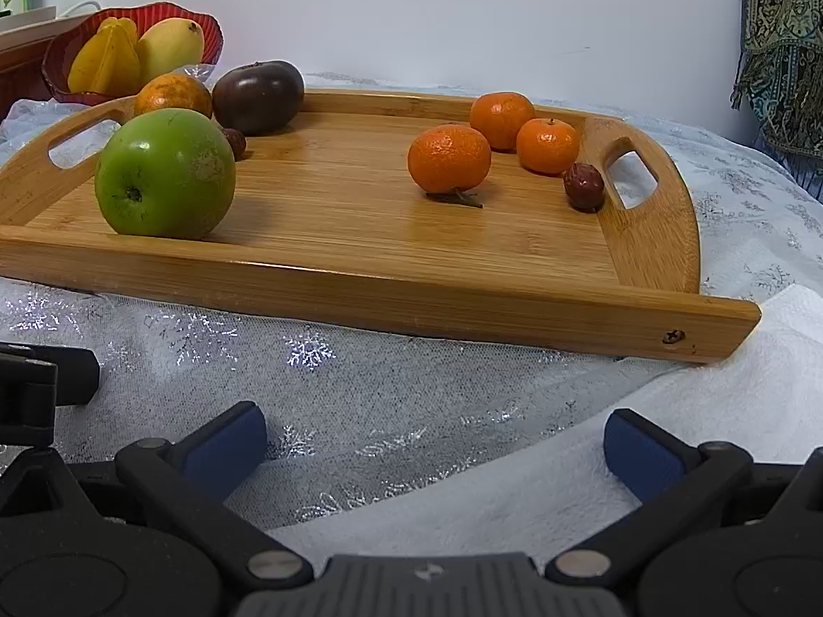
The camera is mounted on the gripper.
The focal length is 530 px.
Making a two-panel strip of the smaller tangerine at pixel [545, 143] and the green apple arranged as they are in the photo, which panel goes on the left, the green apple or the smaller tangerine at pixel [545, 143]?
the green apple

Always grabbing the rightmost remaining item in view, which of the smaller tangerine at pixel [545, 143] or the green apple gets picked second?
the green apple

